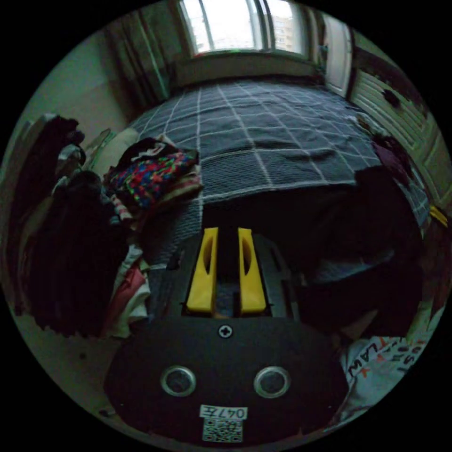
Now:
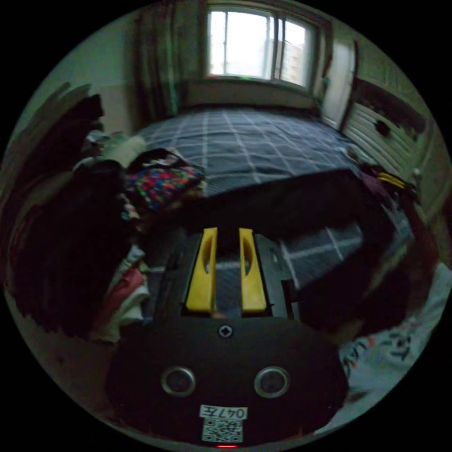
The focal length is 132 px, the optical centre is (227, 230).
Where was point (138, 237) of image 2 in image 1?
[134, 236]
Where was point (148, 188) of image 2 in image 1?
[136, 184]
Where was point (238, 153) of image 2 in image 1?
[235, 128]
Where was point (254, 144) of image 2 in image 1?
[253, 116]
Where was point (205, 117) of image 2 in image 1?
[199, 94]
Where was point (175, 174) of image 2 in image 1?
[163, 164]
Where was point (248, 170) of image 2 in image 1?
[247, 146]
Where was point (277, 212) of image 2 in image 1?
[282, 192]
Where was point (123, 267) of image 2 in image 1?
[122, 269]
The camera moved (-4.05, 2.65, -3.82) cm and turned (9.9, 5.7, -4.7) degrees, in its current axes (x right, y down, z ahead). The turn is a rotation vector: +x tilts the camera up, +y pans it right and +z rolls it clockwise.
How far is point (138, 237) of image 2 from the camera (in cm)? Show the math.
Same point in image 1: (134, 236)
Lens distortion: too large to triangulate
Estimated depth ~ 32.0 cm
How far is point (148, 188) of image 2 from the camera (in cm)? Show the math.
Same point in image 1: (136, 184)
Lens distortion: too large to triangulate
Estimated depth ~ 32.8 cm
